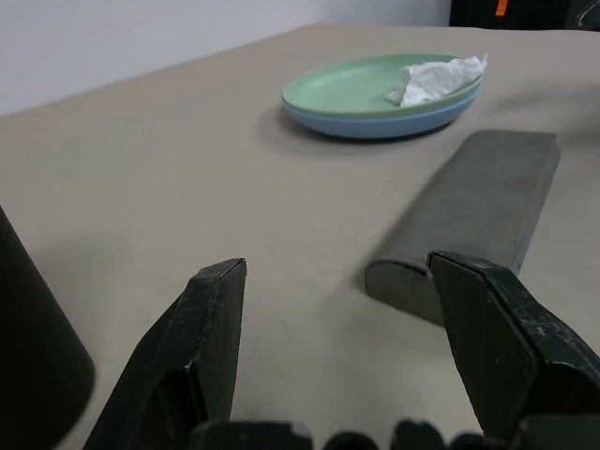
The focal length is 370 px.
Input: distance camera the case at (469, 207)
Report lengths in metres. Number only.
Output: 0.195
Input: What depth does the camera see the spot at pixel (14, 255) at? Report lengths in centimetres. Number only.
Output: 11.9
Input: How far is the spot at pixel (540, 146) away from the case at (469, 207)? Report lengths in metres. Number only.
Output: 0.095
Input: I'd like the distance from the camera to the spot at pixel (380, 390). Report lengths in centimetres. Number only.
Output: 13.5
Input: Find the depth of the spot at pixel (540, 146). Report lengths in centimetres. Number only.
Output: 24.3
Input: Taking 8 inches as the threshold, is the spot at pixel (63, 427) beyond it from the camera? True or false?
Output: false
